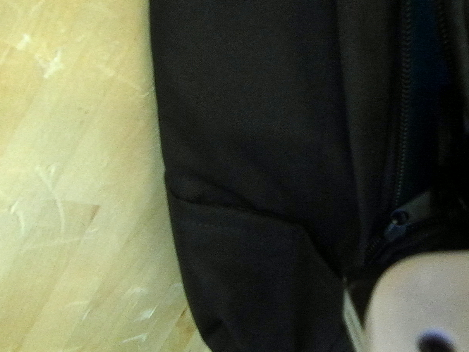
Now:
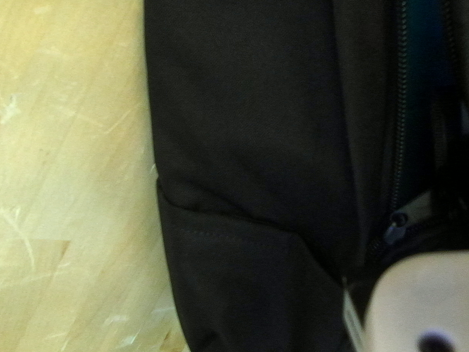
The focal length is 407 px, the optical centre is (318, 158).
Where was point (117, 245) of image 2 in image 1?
[143, 214]
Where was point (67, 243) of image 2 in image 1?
[97, 208]
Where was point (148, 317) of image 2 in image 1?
[166, 291]
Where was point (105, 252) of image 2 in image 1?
[131, 221]
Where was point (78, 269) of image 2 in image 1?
[105, 235]
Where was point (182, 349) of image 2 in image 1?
[197, 327]
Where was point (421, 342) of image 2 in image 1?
on the gripper
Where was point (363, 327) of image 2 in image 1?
on the gripper
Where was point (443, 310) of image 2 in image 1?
on the gripper
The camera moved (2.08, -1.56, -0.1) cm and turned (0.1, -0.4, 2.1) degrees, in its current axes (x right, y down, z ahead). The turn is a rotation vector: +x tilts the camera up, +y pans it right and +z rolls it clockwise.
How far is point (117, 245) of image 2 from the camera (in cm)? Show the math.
Same point in image 1: (143, 214)
Lens distortion: small
With the camera's turn undone = (143, 214) rotated by (-0.1, 0.4, -2.1) degrees = (148, 221)
Disparity in x = 148 − 117 = 31 px
Pixels from centre = 148 − 318 = -170 px
Depth = (focal length × move right − pixels from centre × move ahead) ÷ disparity = (407 × 2.08 − (-170) × (-0.1)) ÷ 31 = (846.56 − 17) ÷ 31 = 829.56 ÷ 31 = 26.8 cm
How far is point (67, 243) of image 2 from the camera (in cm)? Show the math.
Same point in image 1: (97, 208)
Lens distortion: small
With the camera's turn undone = (97, 208) rotated by (-0.1, 0.4, -2.1) degrees = (103, 217)
Disparity in x = 103 − 67 = 36 px
Pixels from centre = 103 − 318 = -215 px
Depth = (focal length × move right − pixels from centre × move ahead) ÷ disparity = (407 × 2.08 − (-215) × (-0.1)) ÷ 36 = (846.56 − 21.5) ÷ 36 = 825.06 ÷ 36 = 22.9 cm
